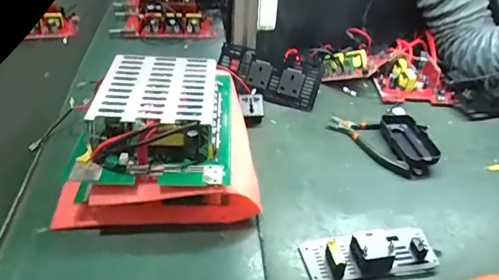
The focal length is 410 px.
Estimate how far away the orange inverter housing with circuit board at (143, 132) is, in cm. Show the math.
Edge pixels: (55, 208), (262, 209)
Physical span ~ 26.9 cm
Apparent span = sqrt((262 - 55)**2 + (209 - 208)**2) = 207 px
Distance from the camera = focal length * physical span / apparent span = 410 * 26.9 / 207 = 53.3 cm
